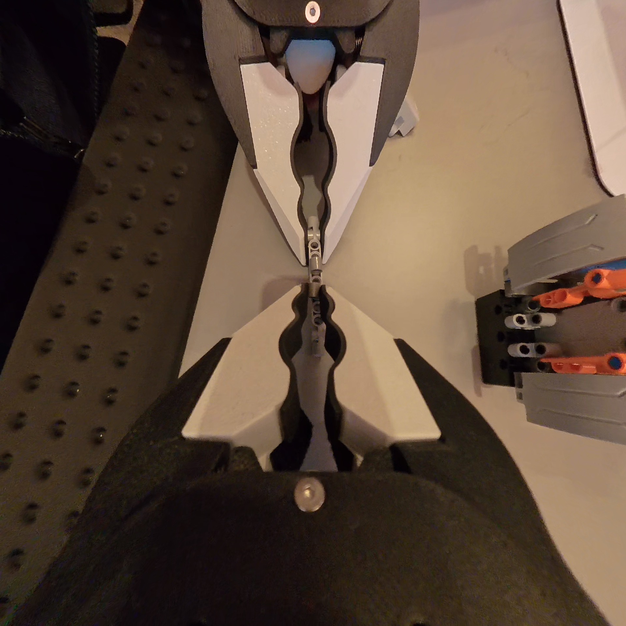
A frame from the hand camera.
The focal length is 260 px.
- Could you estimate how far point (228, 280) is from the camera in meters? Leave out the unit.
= 0.186
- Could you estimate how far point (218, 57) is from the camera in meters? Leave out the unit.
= 0.113
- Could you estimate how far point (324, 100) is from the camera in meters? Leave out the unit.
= 0.123
